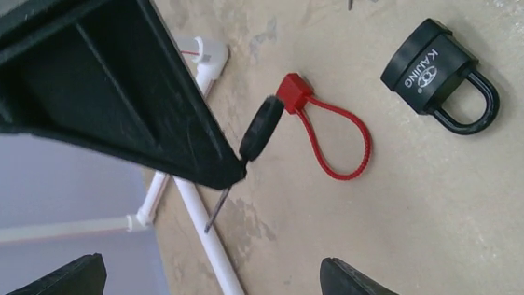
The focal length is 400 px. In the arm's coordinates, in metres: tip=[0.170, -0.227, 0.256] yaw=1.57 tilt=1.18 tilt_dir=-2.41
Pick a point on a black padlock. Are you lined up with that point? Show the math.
Black padlock: pixel (431, 64)
Going straight down, the gripper lands at: (517, 224)
Offset right in the picture ≈ -0.051 m
Offset up in the picture ≈ 0.116 m
Picture right, in the arm's axes = (cos(yaw), sin(yaw)) = (cos(1.57), sin(1.57)) = (0.001, 1.000)
Picture up, in the arm's axes = (-sin(yaw), cos(yaw)) = (-1.000, 0.001)
Move = offset right × picture right + offset up × picture up = -0.051 × (0.001, 1.000) + 0.116 × (-1.000, 0.001) = (-0.116, -0.051) m
Goal = tip + move = (0.170, -0.227) + (-0.116, -0.051) = (0.054, -0.278) m
Length of the move = √((-0.116)² + (-0.051)²) = 0.127 m
Lined up (within 0.02 m)? 0.127 ≥ 0.02, so no
